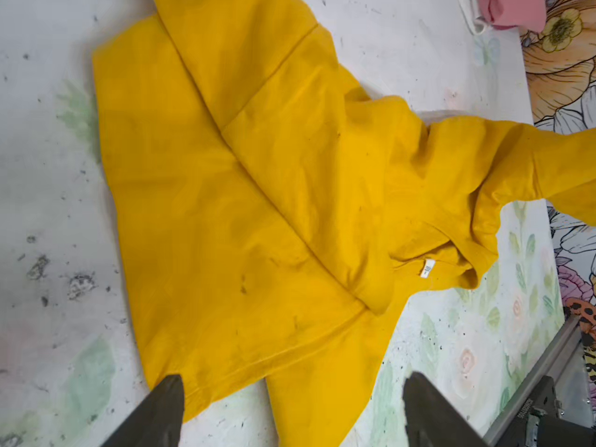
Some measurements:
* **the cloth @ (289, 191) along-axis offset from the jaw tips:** 0.092 m.
